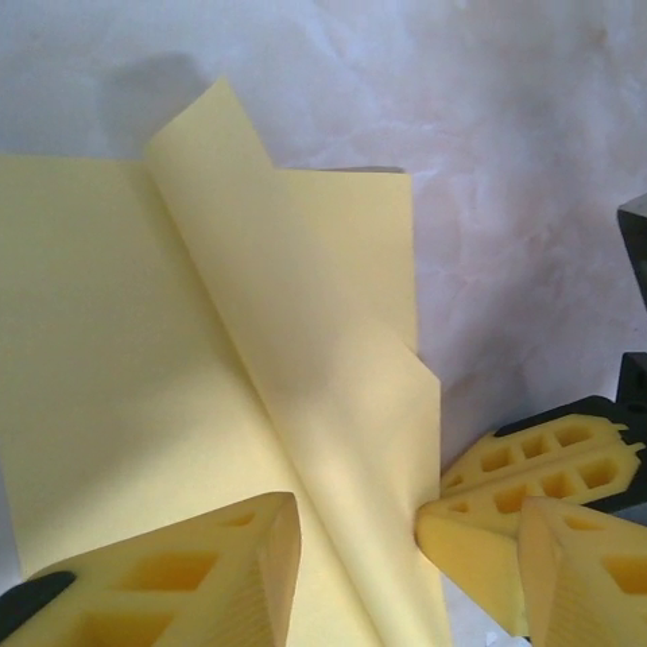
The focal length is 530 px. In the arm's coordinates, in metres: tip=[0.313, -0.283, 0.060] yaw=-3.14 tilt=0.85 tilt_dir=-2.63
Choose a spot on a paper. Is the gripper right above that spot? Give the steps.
Paper: at (183, 405)
Spot straight below the gripper: (276, 460)
Gap right in the image ≈ -0.022 m
Gap up in the image ≈ 0.017 m
Image right, in the arm's axes = (cos(yaw), sin(yaw)) = (cos(-3.14), sin(-3.14)) = (-1.000, -0.002)
Image up, in the arm's axes = (-sin(yaw), cos(yaw)) = (0.002, -1.000)
Move = gap right · image right + gap up · image up = -0.022 · (-1.000, -0.002) + 0.017 · (0.002, -1.000) = (0.022, -0.017) m
Target = tip + move = (0.313, -0.283) + (0.022, -0.017) = (0.335, -0.300) m
Length of the move = √(0.022² + (-0.017)²) = 0.028 m
Lined up (within 0.02 m)? 0.028 ≥ 0.02, so no
